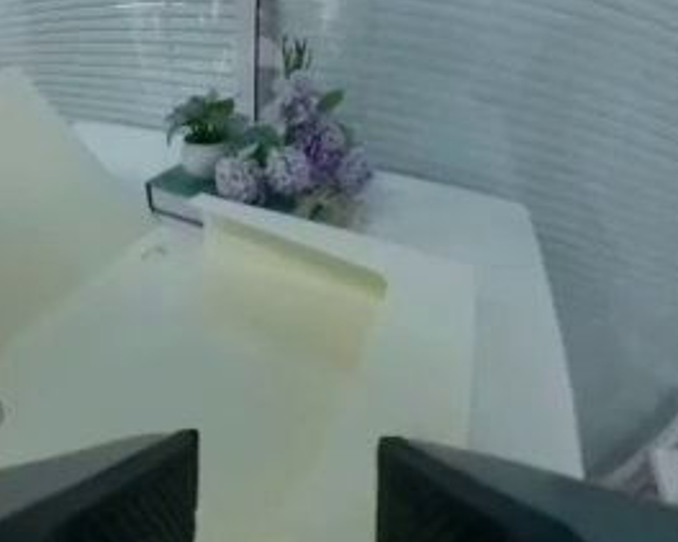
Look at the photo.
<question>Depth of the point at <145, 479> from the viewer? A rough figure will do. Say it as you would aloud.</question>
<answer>seventy millimetres</answer>
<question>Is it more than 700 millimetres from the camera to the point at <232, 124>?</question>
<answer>no</answer>
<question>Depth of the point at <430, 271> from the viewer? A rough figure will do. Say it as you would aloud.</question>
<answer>two hundred eighty-three millimetres</answer>
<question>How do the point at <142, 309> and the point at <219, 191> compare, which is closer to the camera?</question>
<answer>the point at <142, 309></answer>
